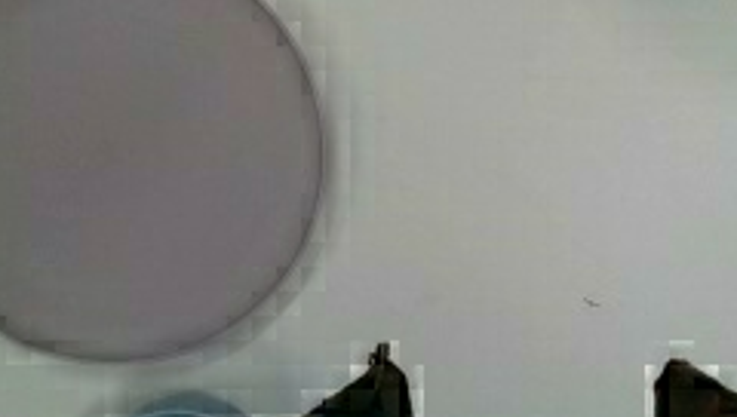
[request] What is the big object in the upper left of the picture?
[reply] It looks like a round greyish-lilac plate.
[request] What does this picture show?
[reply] It shows a pale surface with a large round greyish-lilac plate-like object, part of a blue curved object and the dark tips of a gripper.
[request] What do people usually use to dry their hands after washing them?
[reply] A towel.
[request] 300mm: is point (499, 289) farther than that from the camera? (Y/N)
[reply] Y
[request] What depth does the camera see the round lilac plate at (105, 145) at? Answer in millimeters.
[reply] 472mm
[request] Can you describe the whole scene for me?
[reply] A round, flat, greyish-lilac object that looks like a plate lies on a pale, plain surface, partly cut off by the edge of the picture. Two dark gripper fingers poke in from the bottom, and a bit of something blue with a curved edge shows there too. The rest of the surface is mostly empty, apart from a tiny dark mark.
